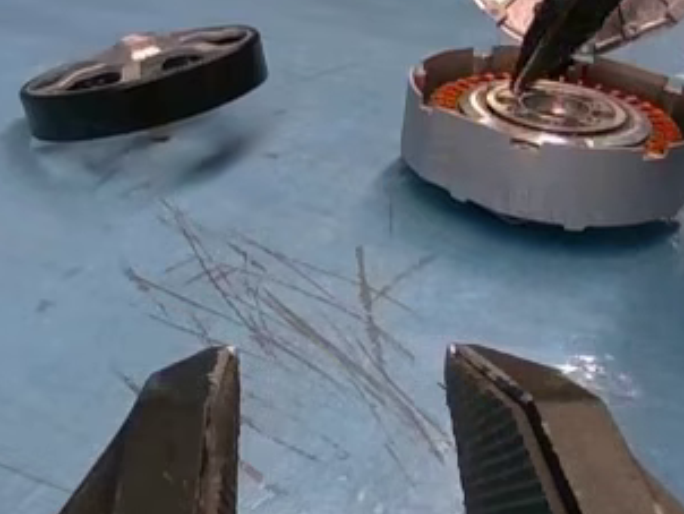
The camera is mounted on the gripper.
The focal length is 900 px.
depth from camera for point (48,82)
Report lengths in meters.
The distance from the camera to point (48,82) is 0.296 meters.
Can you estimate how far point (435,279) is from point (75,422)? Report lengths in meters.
Point (435,279) lies at a distance from point (75,422) of about 0.108 meters.
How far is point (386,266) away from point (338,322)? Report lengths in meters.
The Euclidean distance from point (386,266) to point (338,322) measures 0.033 meters.
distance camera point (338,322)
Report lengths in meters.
The range from the camera to point (338,322) is 0.225 meters.
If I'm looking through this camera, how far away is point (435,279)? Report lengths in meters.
In this image, the depth of point (435,279) is roughly 0.247 meters.
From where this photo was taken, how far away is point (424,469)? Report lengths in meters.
Point (424,469) lies at roughly 0.182 meters from the camera.
